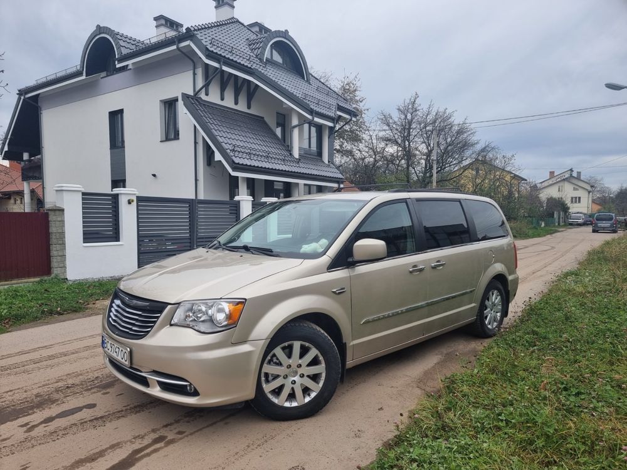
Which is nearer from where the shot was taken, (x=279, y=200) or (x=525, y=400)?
(x=525, y=400)

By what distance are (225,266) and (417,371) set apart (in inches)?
87.5

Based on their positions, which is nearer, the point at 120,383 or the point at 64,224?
the point at 120,383

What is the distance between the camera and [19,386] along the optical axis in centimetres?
393

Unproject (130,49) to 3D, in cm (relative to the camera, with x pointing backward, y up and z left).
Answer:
(-1716, 744, 734)

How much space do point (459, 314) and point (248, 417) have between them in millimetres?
2720

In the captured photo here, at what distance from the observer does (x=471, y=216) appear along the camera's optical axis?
5.34 m

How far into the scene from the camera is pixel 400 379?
4.10 meters

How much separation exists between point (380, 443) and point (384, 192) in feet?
7.80

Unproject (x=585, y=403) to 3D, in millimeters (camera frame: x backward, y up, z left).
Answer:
(-2988, -1182, -1901)

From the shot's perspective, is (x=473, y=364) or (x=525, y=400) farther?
(x=473, y=364)

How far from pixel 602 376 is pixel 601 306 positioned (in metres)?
2.87

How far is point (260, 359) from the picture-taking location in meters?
2.98

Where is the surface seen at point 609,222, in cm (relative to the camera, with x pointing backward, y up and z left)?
(-3525, 101, -2438)

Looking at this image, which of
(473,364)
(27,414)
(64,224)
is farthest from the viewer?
(64,224)

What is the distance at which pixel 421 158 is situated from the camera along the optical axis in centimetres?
2995

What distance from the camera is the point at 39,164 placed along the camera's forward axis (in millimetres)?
23609

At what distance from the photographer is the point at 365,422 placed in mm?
3289

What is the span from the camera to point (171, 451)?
2879 mm

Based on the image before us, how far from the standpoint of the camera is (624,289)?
22.4ft

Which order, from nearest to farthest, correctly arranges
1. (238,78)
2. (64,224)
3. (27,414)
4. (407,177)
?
(27,414) → (64,224) → (238,78) → (407,177)

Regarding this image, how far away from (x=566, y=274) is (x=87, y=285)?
10.2m

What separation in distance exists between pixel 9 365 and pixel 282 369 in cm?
333
